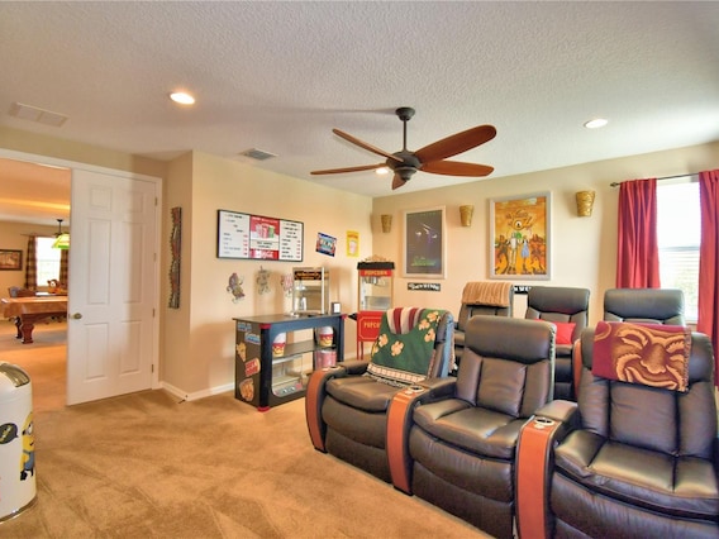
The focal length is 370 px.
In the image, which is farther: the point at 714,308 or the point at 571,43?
the point at 714,308

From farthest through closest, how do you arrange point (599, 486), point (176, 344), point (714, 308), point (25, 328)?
1. point (25, 328)
2. point (176, 344)
3. point (714, 308)
4. point (599, 486)

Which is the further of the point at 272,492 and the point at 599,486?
the point at 272,492

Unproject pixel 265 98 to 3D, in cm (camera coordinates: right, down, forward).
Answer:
(-68, -125, 275)

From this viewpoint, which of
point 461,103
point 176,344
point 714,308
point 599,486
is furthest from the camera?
point 176,344

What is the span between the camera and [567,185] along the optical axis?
430cm

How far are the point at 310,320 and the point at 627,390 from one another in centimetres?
296

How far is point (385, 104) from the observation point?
2803 mm

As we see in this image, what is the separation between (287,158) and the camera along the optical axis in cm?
418

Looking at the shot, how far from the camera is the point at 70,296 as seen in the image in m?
3.79

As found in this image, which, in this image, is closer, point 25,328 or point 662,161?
point 662,161

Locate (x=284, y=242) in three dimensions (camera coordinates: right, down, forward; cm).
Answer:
(-96, -35, 485)

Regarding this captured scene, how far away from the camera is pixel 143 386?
14.0 feet

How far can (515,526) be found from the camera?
6.05ft

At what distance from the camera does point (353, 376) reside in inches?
118

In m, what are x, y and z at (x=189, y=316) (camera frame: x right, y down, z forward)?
(-1.77, 0.50, 3.99)

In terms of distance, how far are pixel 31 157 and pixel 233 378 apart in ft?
9.40

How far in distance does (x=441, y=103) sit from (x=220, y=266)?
9.38 feet

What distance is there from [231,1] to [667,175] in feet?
13.8

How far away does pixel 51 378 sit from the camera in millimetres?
4764

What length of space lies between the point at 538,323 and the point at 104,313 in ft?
13.5

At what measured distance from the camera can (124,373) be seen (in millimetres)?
4137

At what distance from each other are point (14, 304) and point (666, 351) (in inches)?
367
